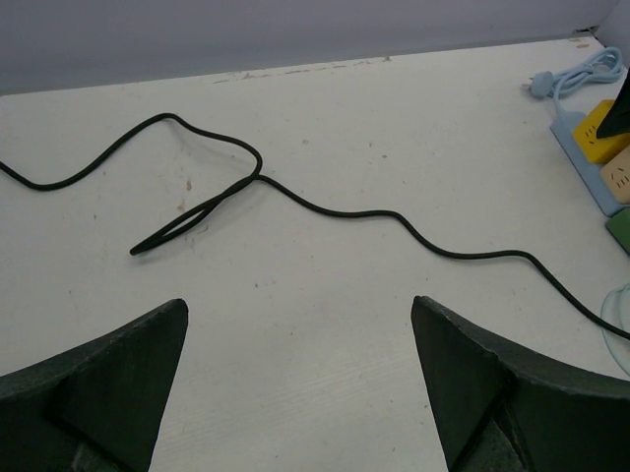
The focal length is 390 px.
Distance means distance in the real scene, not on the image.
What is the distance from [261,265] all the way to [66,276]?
0.197 meters

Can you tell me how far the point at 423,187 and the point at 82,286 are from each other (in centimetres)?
40.7

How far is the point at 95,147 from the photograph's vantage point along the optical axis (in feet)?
1.554

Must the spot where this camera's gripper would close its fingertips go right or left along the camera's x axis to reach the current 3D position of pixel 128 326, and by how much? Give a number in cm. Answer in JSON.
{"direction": "left", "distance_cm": 4.8}

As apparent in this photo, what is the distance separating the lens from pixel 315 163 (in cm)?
49.8

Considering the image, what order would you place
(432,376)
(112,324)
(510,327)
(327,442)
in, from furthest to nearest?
(510,327), (112,324), (327,442), (432,376)

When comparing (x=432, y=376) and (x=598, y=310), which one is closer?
(x=432, y=376)

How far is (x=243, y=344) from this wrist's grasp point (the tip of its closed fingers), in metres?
0.246

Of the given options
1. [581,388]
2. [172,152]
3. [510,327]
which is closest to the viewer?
[581,388]

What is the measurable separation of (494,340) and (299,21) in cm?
60.3

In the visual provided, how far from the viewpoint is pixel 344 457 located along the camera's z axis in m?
0.332

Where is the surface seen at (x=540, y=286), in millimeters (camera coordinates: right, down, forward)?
(254, 55, 440)

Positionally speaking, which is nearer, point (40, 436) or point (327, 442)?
point (40, 436)

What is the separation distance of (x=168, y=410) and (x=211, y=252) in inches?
6.32

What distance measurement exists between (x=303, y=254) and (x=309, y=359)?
0.116m

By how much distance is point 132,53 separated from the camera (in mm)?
544

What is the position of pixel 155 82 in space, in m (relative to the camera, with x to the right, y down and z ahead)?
(-0.237, -0.224, 0.542)

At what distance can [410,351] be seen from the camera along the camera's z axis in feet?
1.267

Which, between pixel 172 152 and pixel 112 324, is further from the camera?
pixel 172 152

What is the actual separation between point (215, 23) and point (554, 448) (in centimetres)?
61.9

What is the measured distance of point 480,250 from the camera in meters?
0.458

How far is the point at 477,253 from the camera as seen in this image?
1.468ft

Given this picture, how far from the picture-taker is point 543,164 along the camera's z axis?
1.780 ft

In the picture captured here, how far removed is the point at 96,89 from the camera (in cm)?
52.4

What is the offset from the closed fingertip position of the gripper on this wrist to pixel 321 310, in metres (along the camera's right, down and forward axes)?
(0.008, 0.049, 0.250)

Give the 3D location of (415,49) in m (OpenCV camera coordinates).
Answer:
(0.170, -0.342, 0.686)

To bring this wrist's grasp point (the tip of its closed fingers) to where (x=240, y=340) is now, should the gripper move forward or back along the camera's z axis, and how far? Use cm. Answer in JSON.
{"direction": "forward", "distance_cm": 22.6}
